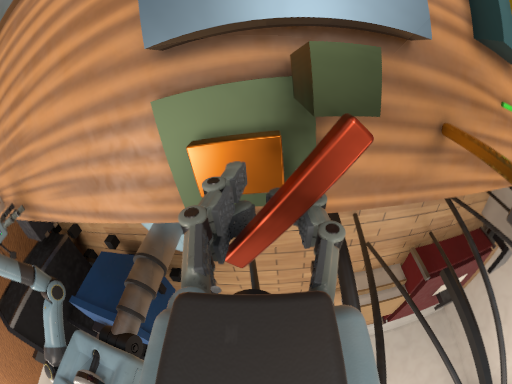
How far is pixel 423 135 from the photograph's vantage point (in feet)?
0.592

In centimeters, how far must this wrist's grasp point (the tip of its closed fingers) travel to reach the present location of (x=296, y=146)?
7.5

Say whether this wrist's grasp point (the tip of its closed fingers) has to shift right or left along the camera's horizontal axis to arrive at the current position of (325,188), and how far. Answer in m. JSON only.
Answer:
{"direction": "right", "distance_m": 0.032}

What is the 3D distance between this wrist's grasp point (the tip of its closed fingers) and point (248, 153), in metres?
0.050

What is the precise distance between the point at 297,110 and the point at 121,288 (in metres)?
1.519

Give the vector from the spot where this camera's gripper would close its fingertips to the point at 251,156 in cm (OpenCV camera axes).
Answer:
(-0.7, -3.3, 3.5)

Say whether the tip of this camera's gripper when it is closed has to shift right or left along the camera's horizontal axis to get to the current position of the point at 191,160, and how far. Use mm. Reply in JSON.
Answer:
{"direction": "left", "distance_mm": 65}

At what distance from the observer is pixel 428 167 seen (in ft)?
0.667

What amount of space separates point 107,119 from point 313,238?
0.259m

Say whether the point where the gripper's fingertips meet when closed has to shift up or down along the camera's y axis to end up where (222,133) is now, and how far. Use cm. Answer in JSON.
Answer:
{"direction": "up", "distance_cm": 5.8}

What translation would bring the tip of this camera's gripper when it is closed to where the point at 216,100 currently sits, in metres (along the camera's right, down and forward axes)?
(-0.039, -0.085, 0.024)

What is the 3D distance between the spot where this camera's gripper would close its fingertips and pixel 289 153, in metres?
0.071

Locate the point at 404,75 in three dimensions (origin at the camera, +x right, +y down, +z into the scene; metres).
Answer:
(0.159, -0.125, 0.147)

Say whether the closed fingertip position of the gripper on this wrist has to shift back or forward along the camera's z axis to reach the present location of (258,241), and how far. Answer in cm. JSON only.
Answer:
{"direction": "back", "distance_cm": 2.8}

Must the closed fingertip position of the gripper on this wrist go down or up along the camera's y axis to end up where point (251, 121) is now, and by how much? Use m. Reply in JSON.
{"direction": "up", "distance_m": 0.067}

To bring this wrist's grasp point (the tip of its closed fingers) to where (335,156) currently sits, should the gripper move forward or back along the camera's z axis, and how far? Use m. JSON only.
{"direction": "back", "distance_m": 0.061}

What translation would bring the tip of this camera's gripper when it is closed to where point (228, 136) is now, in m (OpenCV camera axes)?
(-0.029, -0.053, 0.038)

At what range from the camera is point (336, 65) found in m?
0.080

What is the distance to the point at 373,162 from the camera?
208 millimetres

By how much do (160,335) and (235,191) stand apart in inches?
3.65
